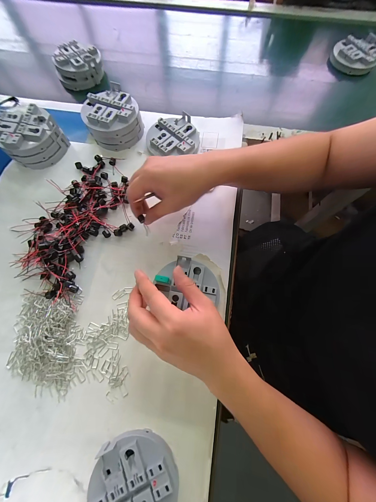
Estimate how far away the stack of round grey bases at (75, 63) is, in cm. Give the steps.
Opposite edges: (53, 64), (102, 64)
True span ~ 11.3 cm
Span in the image = 102 - 53 = 49 px
Focal length ~ 190 px
Depth = focal length * true span / span in the image = 190 * 11.3 / 49 = 43.8 cm
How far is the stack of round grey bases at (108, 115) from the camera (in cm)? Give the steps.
Opposite edges: (81, 119), (141, 119)
True span ~ 11.6 cm
Span in the image = 141 - 81 = 60 px
Depth = focal length * true span / span in the image = 190 * 11.6 / 60 = 36.7 cm
